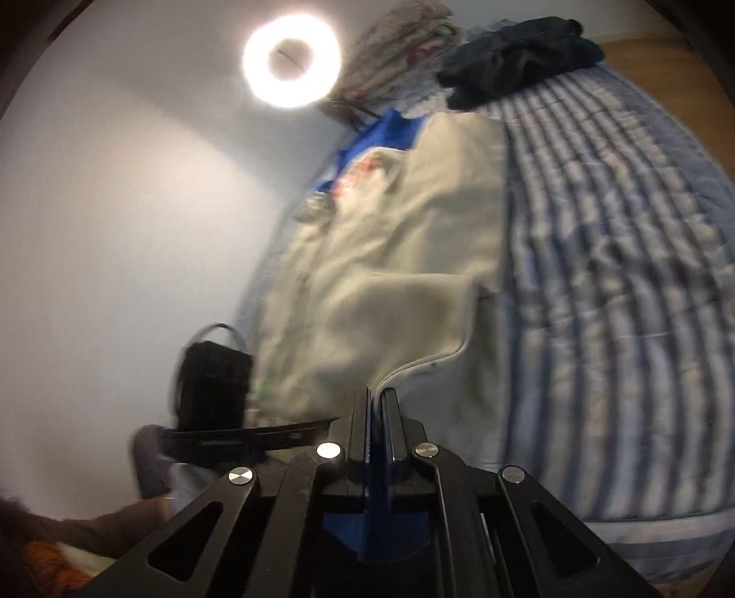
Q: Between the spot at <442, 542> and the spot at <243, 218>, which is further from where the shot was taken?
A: The spot at <243, 218>.
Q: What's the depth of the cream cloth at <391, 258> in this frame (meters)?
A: 0.314 m.
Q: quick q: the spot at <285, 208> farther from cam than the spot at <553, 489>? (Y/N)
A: Y.
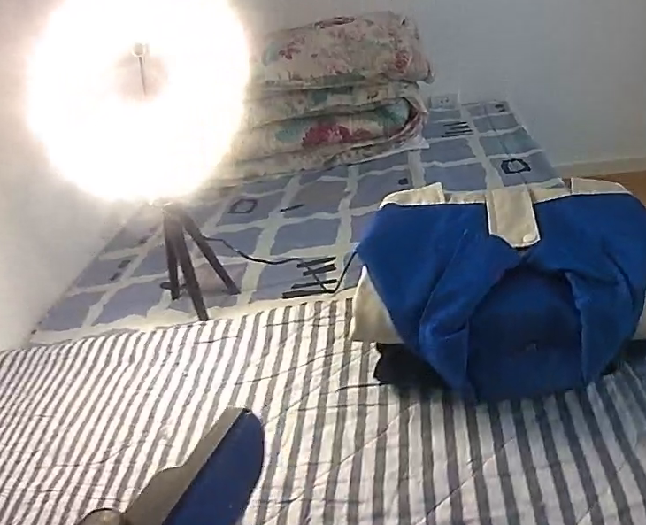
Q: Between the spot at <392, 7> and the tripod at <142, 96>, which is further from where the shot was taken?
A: The spot at <392, 7>.
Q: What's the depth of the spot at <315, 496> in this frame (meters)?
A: 0.467 m.
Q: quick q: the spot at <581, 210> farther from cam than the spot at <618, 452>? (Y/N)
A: Y.
